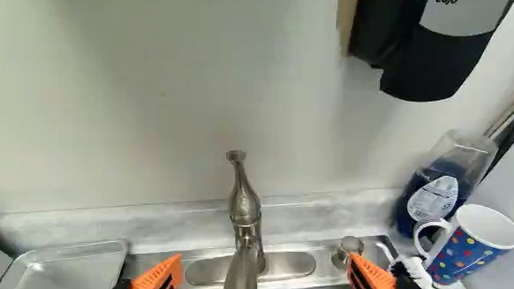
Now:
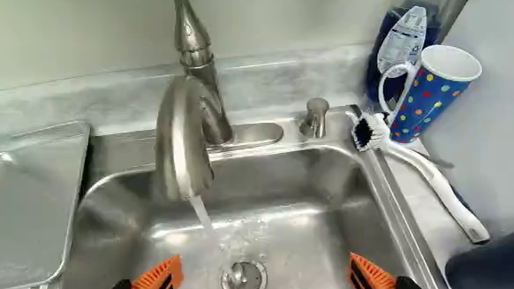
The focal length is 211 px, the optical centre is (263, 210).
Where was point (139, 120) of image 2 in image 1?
[178, 240]
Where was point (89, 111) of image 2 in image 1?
[131, 233]
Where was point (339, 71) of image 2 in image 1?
[369, 208]
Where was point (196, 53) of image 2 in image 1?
[247, 216]
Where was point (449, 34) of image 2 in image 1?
[476, 191]
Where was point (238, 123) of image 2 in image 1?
[271, 250]
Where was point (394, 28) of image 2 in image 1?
[424, 188]
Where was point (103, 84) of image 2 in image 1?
[152, 214]
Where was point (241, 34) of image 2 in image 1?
[281, 182]
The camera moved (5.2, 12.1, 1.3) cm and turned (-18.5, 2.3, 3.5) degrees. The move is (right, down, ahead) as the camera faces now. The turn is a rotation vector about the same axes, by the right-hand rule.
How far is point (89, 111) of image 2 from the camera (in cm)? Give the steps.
Same point in image 1: (131, 233)
Lens distortion: small
With the camera's turn undone = (131, 233) rotated by (18.5, -2.3, -3.5) degrees = (117, 173)
Shift in y = 173 - 111 = 62 px
Pixels from centre = 173 - 210 = -37 px
Depth = (focal length × move down - pixels from centre × move ahead) / shift = (211 × 12.1 - (-37) × 1.3) / 62 = (2553.1 - (-48.1)) / 62 = 2601.2 / 62 = 42.0 cm
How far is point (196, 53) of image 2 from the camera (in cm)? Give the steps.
Same point in image 1: (247, 216)
Lens distortion: small
With the camera's turn undone = (247, 216) rotated by (18.5, -2.3, -3.5) degrees = (236, 147)
Shift in y = 147 - 53 = 94 px
Pixels from centre = 147 - 210 = -63 px
Depth = (focal length × move down - pixels from centre × move ahead) / shift = (211 × 12.1 - (-63) × 1.3) / 94 = (2553.1 - (-81.9)) / 94 = 2635 / 94 = 28.0 cm
